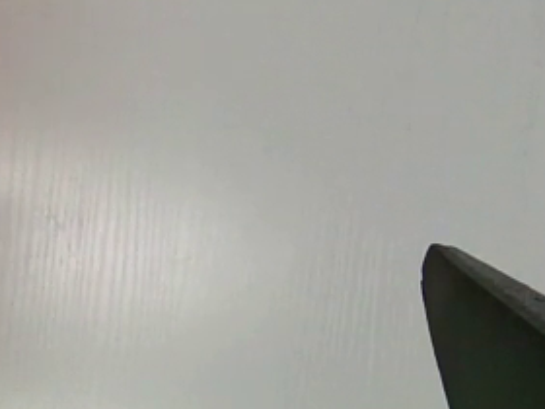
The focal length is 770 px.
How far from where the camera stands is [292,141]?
37.9 cm

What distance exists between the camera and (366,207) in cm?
40.3

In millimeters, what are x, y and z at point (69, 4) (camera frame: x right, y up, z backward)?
(-90, 86, -318)

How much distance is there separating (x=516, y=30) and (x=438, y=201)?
119mm

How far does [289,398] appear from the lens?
14.97 inches

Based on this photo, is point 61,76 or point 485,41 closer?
point 61,76

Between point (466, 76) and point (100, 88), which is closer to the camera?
point (100, 88)

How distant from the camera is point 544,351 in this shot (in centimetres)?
10.0

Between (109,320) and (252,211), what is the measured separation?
86mm

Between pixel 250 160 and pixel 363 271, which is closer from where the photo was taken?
pixel 250 160

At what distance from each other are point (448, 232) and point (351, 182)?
0.072m

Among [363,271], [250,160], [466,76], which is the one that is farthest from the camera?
[466,76]

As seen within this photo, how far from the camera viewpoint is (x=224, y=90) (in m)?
0.359

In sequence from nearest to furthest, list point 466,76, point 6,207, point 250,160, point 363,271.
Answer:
1. point 6,207
2. point 250,160
3. point 363,271
4. point 466,76

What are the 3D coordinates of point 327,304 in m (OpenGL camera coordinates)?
(0.025, -0.051, -0.391)

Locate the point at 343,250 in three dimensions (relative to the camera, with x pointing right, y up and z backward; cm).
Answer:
(3.3, -2.4, -39.5)

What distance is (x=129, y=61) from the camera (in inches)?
13.12

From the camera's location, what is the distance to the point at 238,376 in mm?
365

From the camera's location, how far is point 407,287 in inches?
16.48

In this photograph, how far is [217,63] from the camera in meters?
0.356

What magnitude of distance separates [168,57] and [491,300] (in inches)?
9.99

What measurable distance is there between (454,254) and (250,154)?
9.19 inches

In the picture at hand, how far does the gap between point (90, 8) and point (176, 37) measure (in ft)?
0.139
